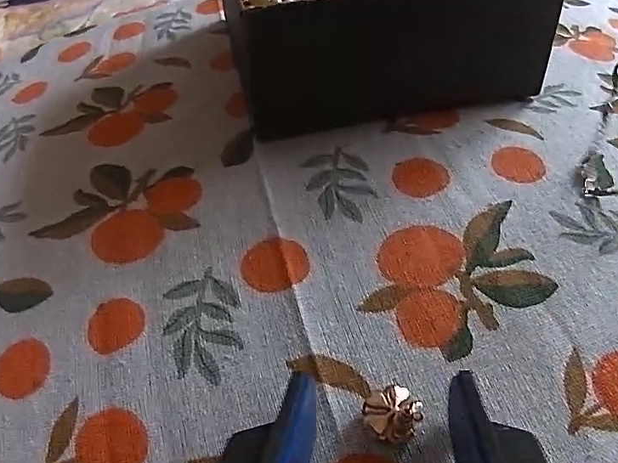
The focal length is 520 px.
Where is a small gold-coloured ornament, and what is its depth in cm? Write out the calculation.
Position in the image: (391, 413)
Edges: (372, 392), (414, 434)
Size in pixels = sqrt((414 - 372)^2 + (434 - 392)^2) = 59 px
True size: about 1.5 cm
Depth = focal length * true size / size in pixels = 520 * 1.5 / 59 = 13.2 cm
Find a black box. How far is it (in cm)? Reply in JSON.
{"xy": [320, 64], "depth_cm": 17.4}
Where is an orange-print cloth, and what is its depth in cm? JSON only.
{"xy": [65, 279], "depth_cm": 14.9}
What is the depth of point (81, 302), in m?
0.14
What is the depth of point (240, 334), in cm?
14.1
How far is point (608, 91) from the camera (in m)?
0.23
